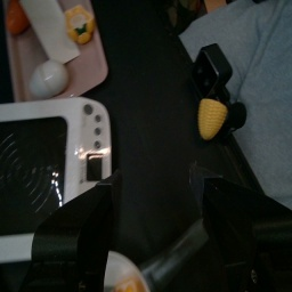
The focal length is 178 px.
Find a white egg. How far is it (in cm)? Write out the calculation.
Position in the image: (48, 78)
Endpoints: (30, 89), (66, 70)
Apparent size = √((66 − 30)² + (89 − 70)²) = 41 px
Physical size ≈ 6.0 cm
Depth = focal length × physical size ÷ apparent size = 178 × 6.0 ÷ 41 = 26.0 cm
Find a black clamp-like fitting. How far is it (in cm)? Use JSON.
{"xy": [213, 66], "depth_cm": 24.1}
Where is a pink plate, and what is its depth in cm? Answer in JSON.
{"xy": [80, 71], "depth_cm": 29.8}
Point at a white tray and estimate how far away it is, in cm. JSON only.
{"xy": [35, 148], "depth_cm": 23.8}
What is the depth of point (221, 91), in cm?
25.6
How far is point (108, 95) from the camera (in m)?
0.288
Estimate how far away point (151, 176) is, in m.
0.256
